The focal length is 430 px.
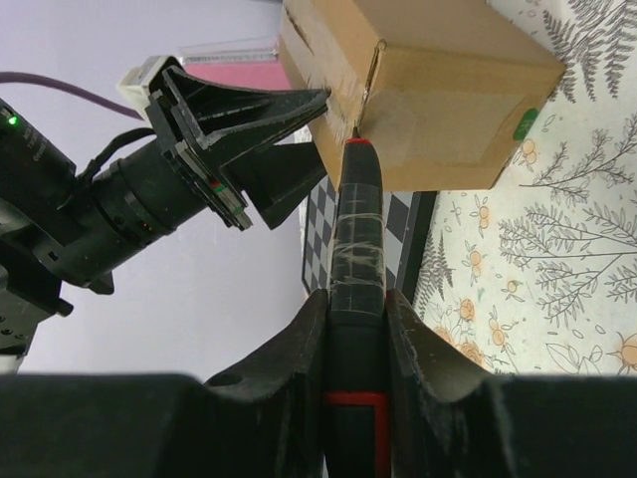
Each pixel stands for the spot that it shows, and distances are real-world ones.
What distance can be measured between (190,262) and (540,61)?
75.5cm

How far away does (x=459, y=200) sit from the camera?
0.336 meters

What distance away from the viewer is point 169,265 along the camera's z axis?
856 millimetres

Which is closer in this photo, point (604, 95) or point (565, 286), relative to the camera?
point (604, 95)

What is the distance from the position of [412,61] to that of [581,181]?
117 mm

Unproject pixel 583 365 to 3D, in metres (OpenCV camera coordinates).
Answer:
(0.152, 0.073, 0.231)

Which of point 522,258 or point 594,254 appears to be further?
point 522,258

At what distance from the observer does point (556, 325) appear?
248 millimetres

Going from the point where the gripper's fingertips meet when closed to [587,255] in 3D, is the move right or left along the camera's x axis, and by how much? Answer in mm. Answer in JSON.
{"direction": "right", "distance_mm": 136}

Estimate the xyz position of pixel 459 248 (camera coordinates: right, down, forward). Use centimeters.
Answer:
(11.4, 0.8, 33.9)

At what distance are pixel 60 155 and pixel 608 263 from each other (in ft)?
1.032

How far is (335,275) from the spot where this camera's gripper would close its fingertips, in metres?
0.020

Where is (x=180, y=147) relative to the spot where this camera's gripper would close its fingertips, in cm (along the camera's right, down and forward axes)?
(-9.1, -7.1, 10.3)

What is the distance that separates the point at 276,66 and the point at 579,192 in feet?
1.499

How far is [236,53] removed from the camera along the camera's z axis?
1.889 feet

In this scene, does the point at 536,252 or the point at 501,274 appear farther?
the point at 501,274

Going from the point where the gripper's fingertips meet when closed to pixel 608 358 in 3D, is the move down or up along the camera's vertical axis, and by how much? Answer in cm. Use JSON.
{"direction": "down", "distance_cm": 4.4}

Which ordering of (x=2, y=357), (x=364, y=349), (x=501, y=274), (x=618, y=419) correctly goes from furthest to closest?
(x=2, y=357) → (x=501, y=274) → (x=364, y=349) → (x=618, y=419)

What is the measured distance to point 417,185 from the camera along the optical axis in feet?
0.887

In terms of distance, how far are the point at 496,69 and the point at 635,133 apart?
76 millimetres

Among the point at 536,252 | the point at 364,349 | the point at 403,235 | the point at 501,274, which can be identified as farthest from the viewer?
the point at 403,235

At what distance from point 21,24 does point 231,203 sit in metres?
0.756

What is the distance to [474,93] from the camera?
226mm

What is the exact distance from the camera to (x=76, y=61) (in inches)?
31.80

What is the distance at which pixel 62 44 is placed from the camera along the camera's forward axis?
2.631 feet

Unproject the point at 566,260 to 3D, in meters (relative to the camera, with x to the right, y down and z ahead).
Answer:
(0.145, 0.013, 0.238)

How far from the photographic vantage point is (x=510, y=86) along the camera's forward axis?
0.227 metres
